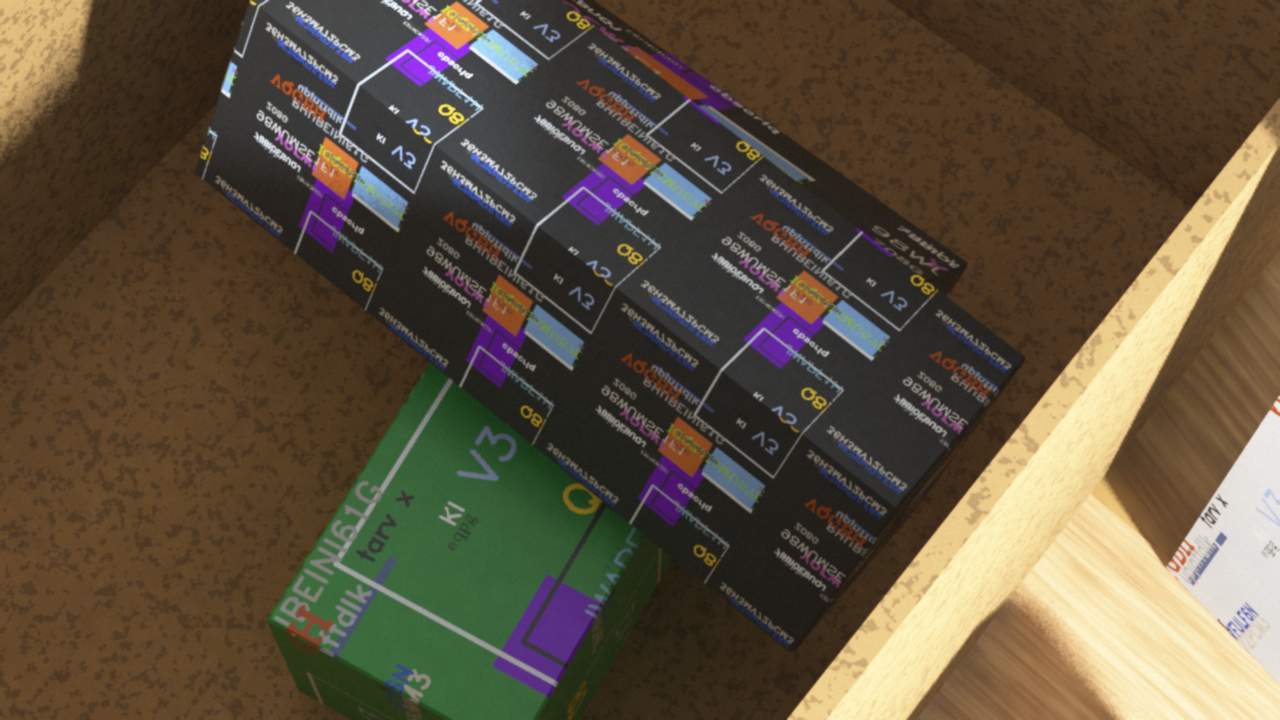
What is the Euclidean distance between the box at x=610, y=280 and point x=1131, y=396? 14.4 cm
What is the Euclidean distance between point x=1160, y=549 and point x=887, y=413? 17.1 cm
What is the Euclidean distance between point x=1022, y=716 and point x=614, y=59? 22.8 cm
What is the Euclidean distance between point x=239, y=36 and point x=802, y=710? 24.3 cm
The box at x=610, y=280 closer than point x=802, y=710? no
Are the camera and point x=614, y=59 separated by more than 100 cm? no
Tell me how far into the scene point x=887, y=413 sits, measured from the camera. 61.7 cm
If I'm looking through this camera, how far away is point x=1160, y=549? 75.2 cm
